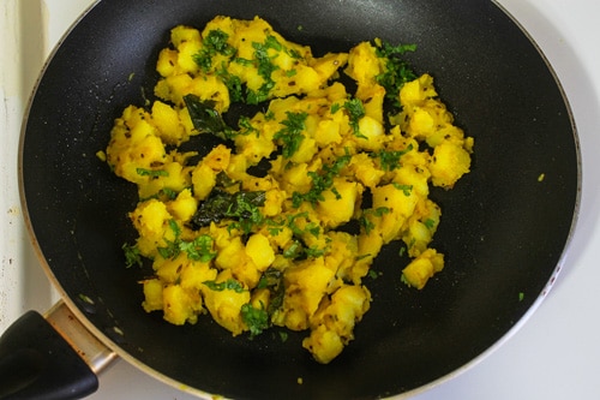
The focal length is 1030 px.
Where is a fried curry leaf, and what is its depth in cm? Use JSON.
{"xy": [207, 117], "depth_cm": 48.9}
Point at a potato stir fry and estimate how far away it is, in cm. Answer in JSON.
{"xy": [281, 179], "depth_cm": 48.2}
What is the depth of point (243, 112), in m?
0.502
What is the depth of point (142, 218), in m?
0.459
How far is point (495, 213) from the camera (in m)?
0.480
